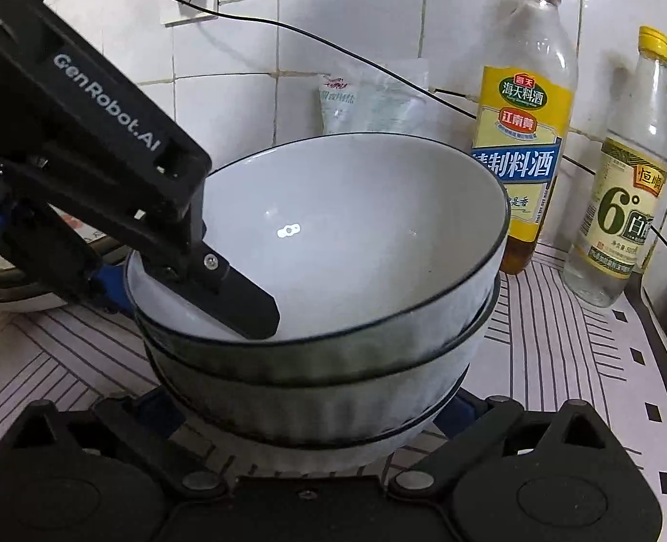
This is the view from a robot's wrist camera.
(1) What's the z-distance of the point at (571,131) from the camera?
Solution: 28.4 centimeters.
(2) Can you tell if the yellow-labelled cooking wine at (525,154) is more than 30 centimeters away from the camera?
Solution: No.
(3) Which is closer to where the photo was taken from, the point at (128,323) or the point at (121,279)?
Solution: The point at (121,279).
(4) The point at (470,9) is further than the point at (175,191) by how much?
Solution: 18.3 centimeters.
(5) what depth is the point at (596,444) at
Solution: 6.1 centimeters.
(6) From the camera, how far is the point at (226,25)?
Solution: 34.0 centimeters.
